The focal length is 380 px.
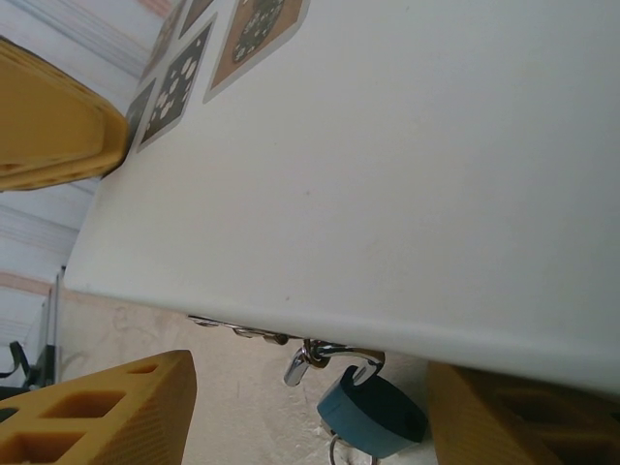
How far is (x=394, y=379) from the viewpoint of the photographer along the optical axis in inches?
4.80

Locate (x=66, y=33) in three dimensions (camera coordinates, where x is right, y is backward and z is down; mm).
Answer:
(-368, -576, -300)

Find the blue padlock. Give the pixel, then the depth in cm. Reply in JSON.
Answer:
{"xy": [373, 411], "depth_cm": 10.3}

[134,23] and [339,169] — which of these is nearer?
[339,169]

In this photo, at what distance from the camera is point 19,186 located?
0.14 m

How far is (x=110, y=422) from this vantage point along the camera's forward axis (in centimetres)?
6.1

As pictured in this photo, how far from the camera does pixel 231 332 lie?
20.1cm

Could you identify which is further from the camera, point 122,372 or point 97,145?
point 97,145

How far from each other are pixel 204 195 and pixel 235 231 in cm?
1.6

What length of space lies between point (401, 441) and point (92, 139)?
0.13 meters

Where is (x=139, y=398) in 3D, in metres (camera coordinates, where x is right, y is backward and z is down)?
(-0.030, -0.069, 0.031)

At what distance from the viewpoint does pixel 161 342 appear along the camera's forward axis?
25.9cm

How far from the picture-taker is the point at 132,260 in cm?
9.1

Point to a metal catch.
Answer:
[239, 330]

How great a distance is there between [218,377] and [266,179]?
0.16 meters

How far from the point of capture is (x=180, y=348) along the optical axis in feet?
0.78

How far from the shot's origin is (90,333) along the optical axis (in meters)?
0.40

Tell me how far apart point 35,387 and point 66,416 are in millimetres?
493

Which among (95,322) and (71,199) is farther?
(71,199)

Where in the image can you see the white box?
[387,174]
